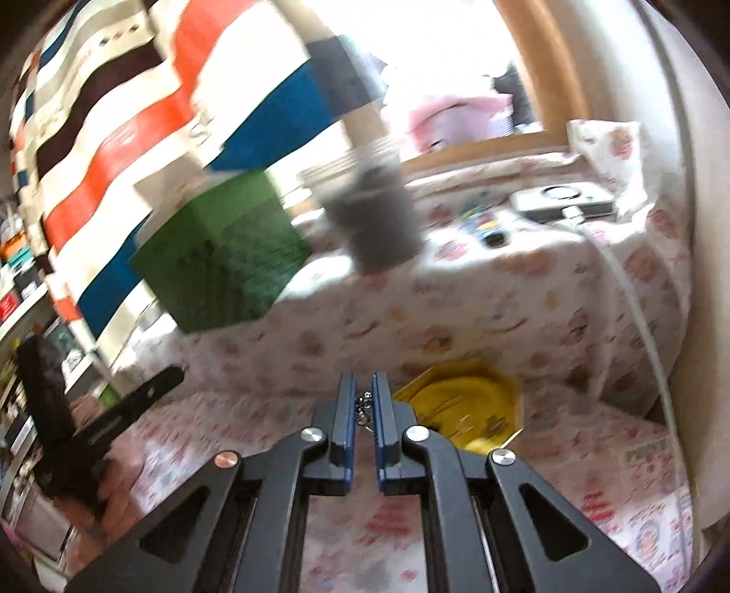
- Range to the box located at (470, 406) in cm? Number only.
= 22.4
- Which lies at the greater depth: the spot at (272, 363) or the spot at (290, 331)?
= spot at (272, 363)
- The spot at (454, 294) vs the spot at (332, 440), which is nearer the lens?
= spot at (332, 440)
